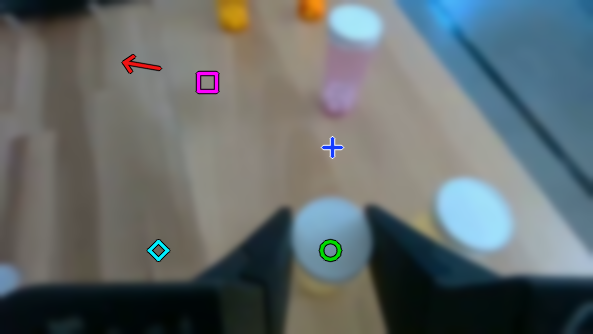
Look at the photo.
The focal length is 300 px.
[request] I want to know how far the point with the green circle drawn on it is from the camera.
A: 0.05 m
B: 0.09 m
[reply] B
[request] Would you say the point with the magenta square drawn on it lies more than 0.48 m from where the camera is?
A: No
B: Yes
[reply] A
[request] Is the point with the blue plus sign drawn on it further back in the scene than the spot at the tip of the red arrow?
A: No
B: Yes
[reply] A
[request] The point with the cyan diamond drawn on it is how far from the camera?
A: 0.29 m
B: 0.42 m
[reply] A
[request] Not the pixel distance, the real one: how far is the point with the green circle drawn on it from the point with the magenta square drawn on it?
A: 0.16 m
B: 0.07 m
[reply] A
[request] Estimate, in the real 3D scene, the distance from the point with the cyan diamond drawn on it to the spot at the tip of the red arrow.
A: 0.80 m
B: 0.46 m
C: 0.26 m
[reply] C
